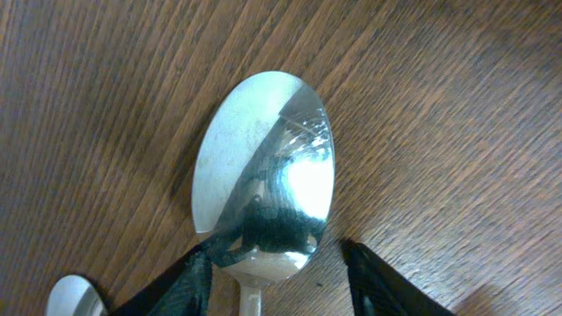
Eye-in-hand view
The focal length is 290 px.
### In the wrist image, what vertical offset does the shiny metal spoon at (264, 174) have from the end effector's pointing axis? Measure in cm. No need to be exact. Reply in plain English.
Target offset 3 cm up.

